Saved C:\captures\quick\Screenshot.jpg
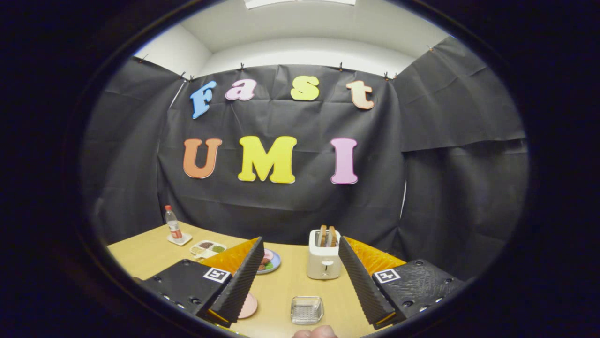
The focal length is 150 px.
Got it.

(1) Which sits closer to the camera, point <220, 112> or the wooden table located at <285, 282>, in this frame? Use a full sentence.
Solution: Between point <220, 112> and the wooden table located at <285, 282>, the one closer to the camera is the wooden table located at <285, 282>.
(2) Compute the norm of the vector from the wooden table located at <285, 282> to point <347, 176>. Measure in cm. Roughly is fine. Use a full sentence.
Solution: The actual distance between the wooden table located at <285, 282> and point <347, 176> is close to 70 cm.
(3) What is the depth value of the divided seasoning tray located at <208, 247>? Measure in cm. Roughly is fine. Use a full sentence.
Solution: The estimated depth of the divided seasoning tray located at <208, 247> from the camera is 50 cm.
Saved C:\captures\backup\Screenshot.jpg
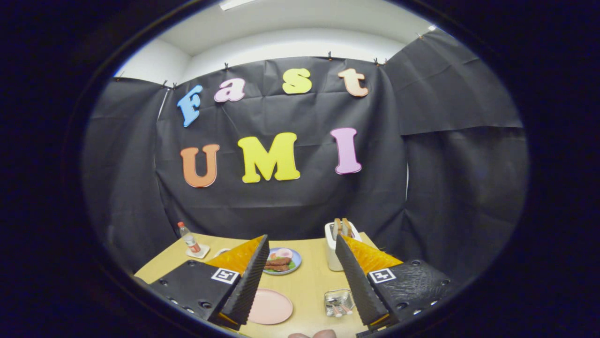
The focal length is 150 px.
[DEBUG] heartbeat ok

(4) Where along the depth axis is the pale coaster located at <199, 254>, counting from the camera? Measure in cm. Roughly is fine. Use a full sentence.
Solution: The pale coaster located at <199, 254> has a depth from the camera of 48 cm.
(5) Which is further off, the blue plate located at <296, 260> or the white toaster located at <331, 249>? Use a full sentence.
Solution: Ranking the blue plate located at <296, 260> and the white toaster located at <331, 249> by depth, the farther comes out as the blue plate.
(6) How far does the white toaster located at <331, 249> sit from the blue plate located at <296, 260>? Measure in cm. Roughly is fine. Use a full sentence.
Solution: A straight line from the blue plate located at <296, 260> to the white toaster located at <331, 249> would be 21 cm long.
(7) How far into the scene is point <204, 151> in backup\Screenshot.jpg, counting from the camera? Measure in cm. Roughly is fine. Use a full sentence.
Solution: Judging by eye, point <204, 151> in backup\Screenshot.jpg is 80 cm from the camera.
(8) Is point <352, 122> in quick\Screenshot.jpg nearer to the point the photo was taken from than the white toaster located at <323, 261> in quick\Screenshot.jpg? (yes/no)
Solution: No
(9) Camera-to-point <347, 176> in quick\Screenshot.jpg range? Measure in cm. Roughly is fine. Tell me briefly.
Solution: Point <347, 176> in quick\Screenshot.jpg sits 85 cm from the camera.
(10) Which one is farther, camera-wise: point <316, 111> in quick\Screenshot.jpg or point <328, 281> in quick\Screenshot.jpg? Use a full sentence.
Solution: From the camera's viewpoint, the farther of point <316, 111> in quick\Screenshot.jpg and point <328, 281> in quick\Screenshot.jpg is point <316, 111> in quick\Screenshot.jpg.
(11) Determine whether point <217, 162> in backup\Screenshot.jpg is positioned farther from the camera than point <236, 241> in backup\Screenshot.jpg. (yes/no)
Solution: Yes
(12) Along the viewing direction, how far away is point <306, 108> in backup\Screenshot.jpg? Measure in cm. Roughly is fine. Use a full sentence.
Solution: The camera is separated from point <306, 108> in backup\Screenshot.jpg by 83 cm.
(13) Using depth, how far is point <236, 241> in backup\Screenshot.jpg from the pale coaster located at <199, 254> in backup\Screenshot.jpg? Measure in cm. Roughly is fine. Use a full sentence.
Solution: The straight-line distance between point <236, 241> in backup\Screenshot.jpg and the pale coaster located at <199, 254> in backup\Screenshot.jpg is 26 cm.
